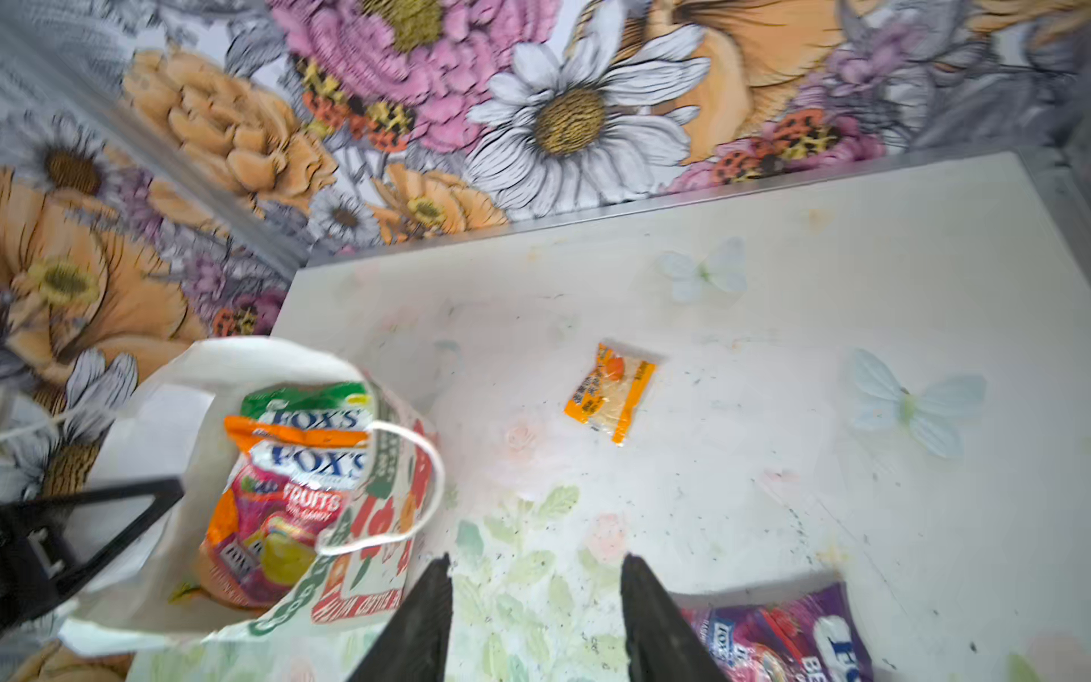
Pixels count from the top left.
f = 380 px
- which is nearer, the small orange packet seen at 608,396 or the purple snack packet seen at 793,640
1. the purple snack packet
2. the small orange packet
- 1
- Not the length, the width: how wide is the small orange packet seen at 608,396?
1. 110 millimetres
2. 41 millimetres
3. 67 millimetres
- 3
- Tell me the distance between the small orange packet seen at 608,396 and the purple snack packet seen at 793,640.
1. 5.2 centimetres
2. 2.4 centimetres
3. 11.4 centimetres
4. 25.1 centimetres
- 4
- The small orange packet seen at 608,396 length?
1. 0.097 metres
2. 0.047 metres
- 1
